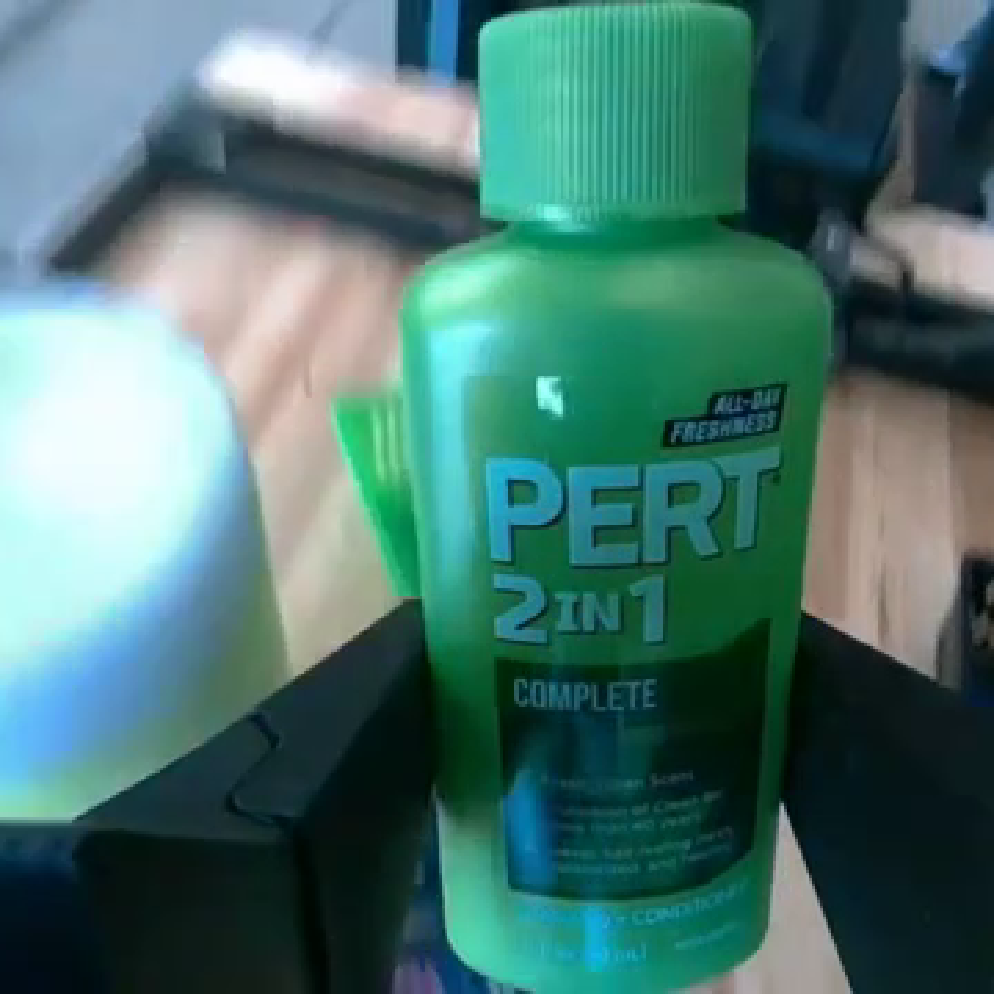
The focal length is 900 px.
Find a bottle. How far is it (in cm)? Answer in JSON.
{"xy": [619, 329], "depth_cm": 7.1}
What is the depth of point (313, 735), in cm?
7.2
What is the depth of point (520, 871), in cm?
8.8
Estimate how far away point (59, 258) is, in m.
0.49
